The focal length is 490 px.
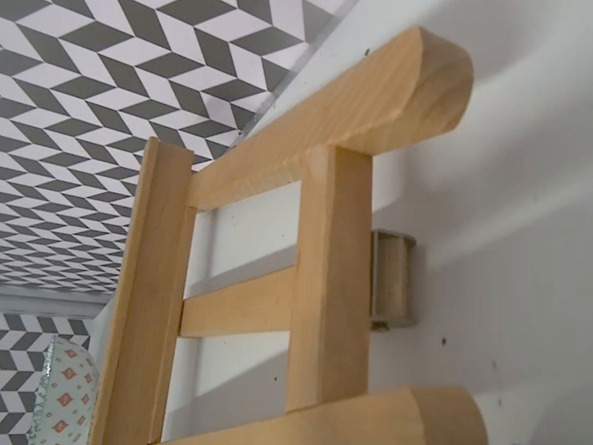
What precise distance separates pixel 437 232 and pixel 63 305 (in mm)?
727

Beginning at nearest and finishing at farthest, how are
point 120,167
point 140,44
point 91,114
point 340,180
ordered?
point 340,180
point 140,44
point 91,114
point 120,167

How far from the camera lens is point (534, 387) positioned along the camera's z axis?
3.99 inches

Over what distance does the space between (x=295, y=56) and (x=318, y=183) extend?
0.16m

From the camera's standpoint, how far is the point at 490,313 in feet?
0.37

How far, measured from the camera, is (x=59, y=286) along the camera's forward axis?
2.318ft

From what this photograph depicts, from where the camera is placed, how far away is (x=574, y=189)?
99mm

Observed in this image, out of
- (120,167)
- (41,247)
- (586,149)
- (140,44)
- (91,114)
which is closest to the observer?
(586,149)

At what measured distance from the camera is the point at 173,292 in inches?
10.70

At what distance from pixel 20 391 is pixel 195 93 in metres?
0.57

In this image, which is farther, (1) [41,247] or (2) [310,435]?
(1) [41,247]

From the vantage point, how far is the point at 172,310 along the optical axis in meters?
0.27

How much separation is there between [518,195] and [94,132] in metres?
0.32

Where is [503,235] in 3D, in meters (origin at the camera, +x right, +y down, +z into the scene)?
(0.049, 0.002, 0.113)

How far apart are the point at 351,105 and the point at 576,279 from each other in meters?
0.07

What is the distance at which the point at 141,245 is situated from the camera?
27.4cm

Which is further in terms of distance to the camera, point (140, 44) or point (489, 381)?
point (140, 44)

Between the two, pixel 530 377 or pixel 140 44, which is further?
pixel 140 44

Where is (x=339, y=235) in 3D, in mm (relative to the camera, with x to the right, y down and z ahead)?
(12, 3, 130)

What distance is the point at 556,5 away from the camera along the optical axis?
11.2cm

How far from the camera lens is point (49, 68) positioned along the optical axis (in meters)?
0.29

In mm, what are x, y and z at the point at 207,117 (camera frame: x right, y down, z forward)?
(-60, -68, 332)

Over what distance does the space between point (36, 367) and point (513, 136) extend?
753 millimetres
